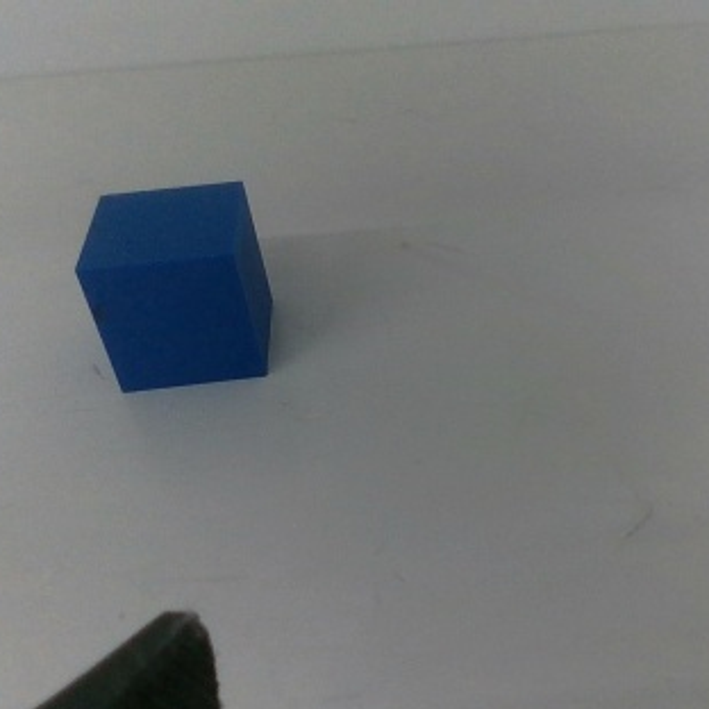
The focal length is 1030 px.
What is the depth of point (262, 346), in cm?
36.9
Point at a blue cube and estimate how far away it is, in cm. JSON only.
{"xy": [176, 287], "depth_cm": 34.1}
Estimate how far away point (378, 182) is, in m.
0.476
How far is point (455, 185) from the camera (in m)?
0.469
